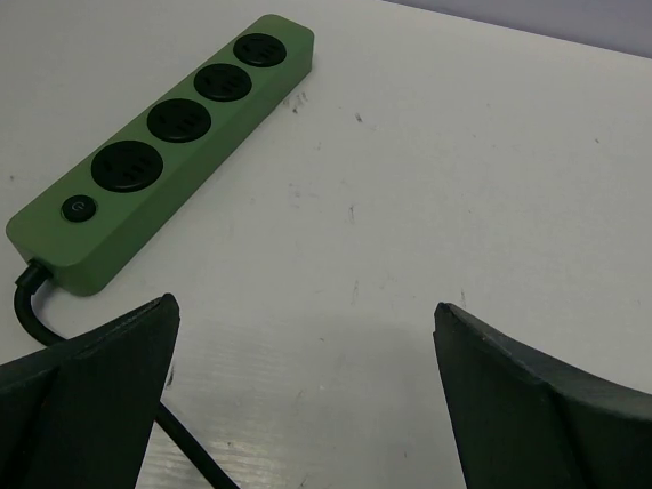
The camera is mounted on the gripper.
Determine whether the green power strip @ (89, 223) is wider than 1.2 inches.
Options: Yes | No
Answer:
Yes
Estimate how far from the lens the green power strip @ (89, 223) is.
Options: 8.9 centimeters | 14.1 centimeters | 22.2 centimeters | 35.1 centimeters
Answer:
22.2 centimeters
